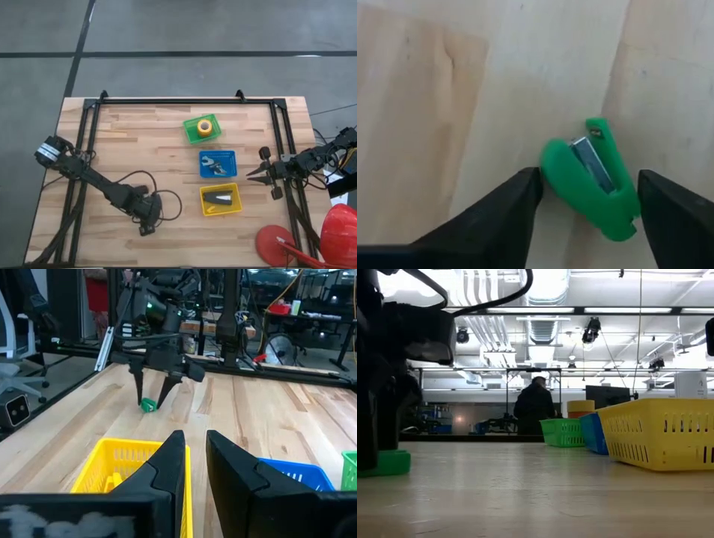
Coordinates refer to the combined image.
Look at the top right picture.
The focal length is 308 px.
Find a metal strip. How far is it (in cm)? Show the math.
Pixel: (595, 164)
Edges: (577, 139), (607, 193)
Apparent span = √((607 - 577)² + (193 - 139)²) = 62 px
Physical span ≈ 2.1 cm
Distance = focal length × physical span / apparent span = 308 × 2.1 / 62 = 10.4 cm
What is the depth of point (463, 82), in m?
0.115
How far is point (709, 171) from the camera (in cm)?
13.5
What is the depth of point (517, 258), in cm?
8.4
